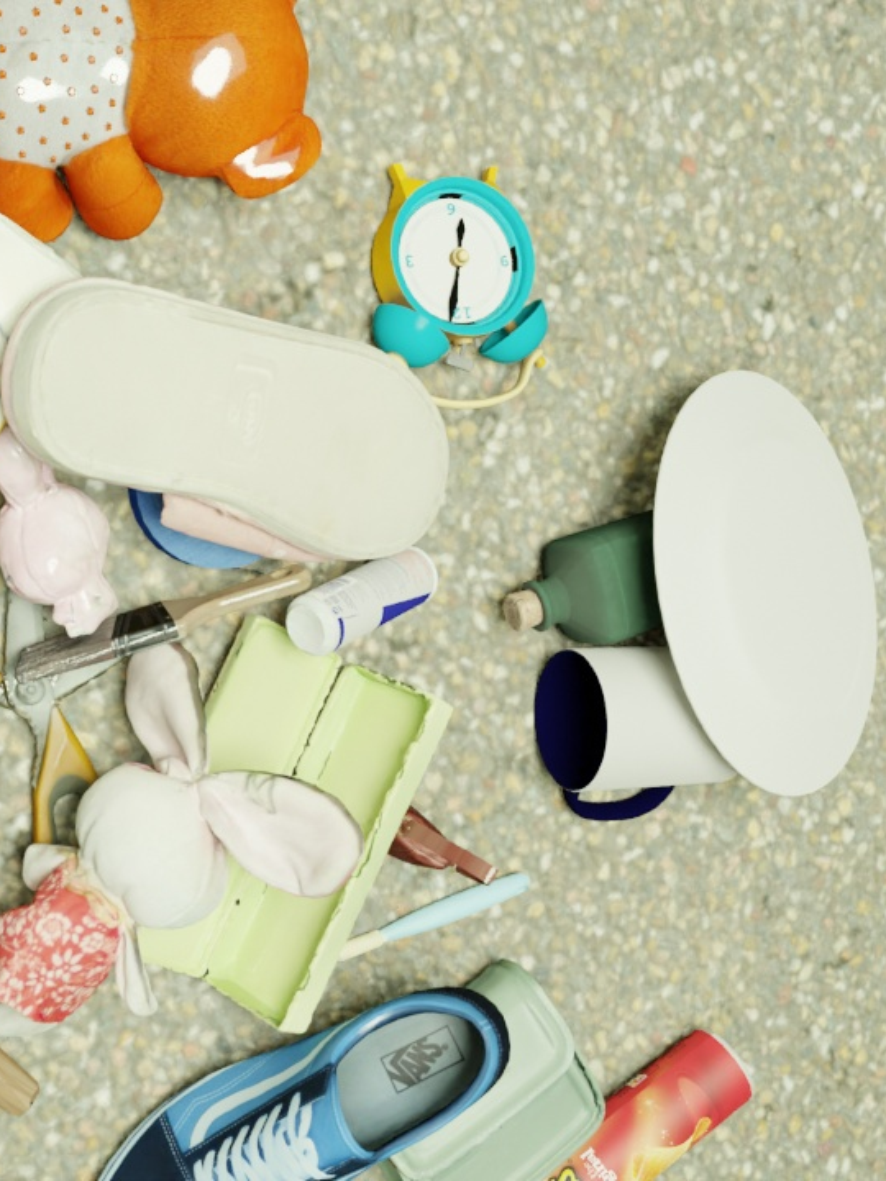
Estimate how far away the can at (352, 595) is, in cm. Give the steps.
Edge pixels: (290, 637), (435, 565)
Real size across the line of sight ≈ 8.3 cm
Size in pixels = √((435 - 290)² + (637 - 565)²) = 162 px
Focal length ≈ 1510 px
Depth = focal length × real size / size in pixels = 1510 × 8.3 / 162 = 77.4 cm
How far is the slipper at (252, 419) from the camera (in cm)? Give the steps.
Edge pixels: (7, 340), (447, 483)
Real size across the line of sight ≈ 21.8 cm
Size in pixels = √((447 - 7)² + (483 - 340)²) = 463 px
Depth = focal length × real size / size in pixels = 1510 × 21.8 / 463 = 71.1 cm
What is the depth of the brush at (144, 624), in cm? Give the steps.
Edge pixels: (14, 667), (311, 575)
Real size across the line of sight ≈ 15.0 cm
Size in pixels = √((311 - 14)² + (667 - 575)²) = 311 px
Depth = focal length × real size / size in pixels = 1510 × 15.0 / 311 = 72.8 cm
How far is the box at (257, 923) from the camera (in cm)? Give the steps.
Edge pixels: (339, 657), (191, 977)
Real size across the line of sight ≈ 18.2 cm
Size in pixels = √((339 - 191)² + (977 - 657)²) = 353 px
Depth = focal length × real size / size in pixels = 1510 × 18.2 / 353 = 77.9 cm
